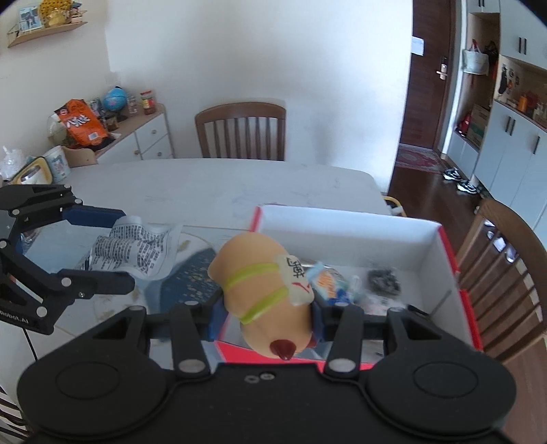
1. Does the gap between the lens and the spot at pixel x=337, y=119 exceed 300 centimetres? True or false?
false
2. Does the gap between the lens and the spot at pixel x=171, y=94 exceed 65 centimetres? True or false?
true
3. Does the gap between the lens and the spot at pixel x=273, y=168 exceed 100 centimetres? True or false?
false
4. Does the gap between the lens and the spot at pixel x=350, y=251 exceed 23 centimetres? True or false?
true
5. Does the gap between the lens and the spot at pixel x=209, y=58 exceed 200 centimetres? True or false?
false
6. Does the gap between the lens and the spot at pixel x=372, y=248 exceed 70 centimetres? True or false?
false
